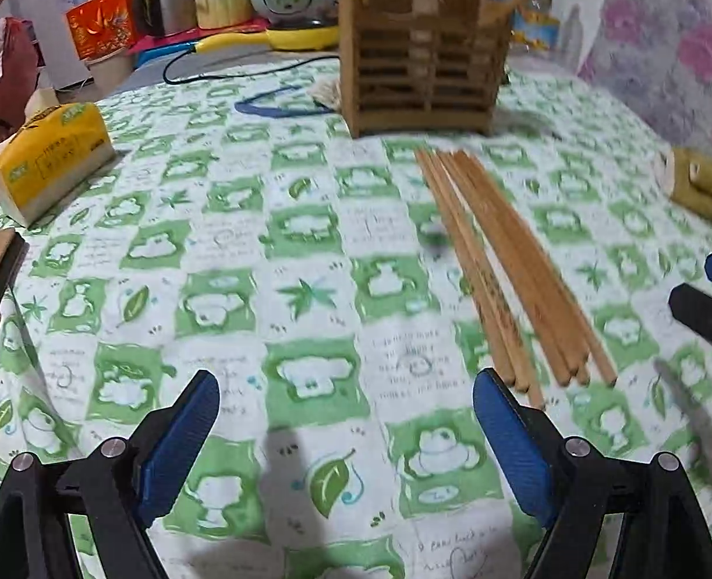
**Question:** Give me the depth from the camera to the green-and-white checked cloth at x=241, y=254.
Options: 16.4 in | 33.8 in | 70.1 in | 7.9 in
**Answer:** 7.9 in

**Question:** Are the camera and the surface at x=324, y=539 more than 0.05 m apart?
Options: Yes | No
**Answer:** Yes

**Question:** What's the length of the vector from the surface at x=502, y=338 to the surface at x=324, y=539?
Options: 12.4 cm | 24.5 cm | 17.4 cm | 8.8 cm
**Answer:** 12.4 cm

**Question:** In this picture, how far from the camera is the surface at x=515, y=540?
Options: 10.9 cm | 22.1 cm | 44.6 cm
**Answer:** 10.9 cm

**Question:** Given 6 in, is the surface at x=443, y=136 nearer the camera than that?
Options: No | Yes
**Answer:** No

